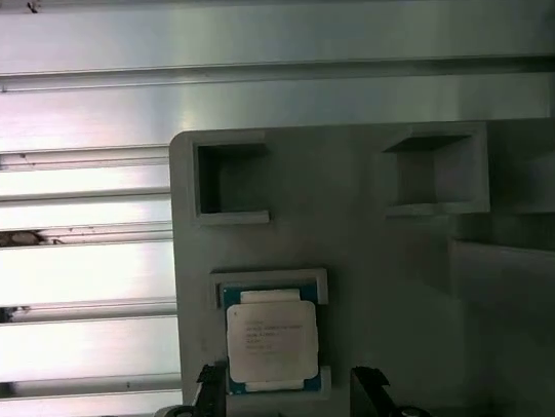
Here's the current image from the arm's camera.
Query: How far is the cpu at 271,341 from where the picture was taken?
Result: 191 mm
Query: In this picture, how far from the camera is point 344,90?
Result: 215 mm
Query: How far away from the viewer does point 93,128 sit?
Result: 208 mm
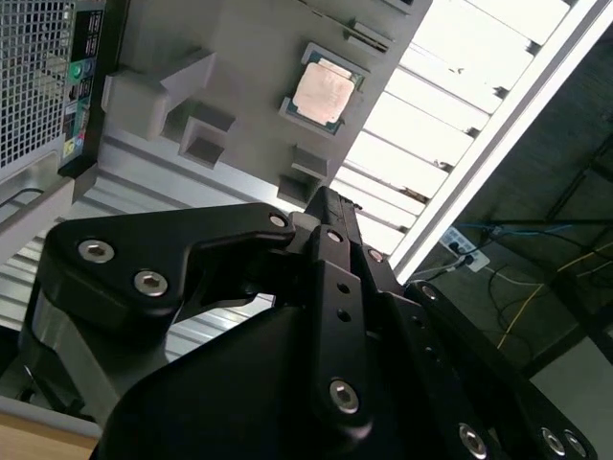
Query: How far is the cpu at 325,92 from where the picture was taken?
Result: 317 mm
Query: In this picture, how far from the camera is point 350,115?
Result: 341 mm
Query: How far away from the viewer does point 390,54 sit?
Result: 312 mm
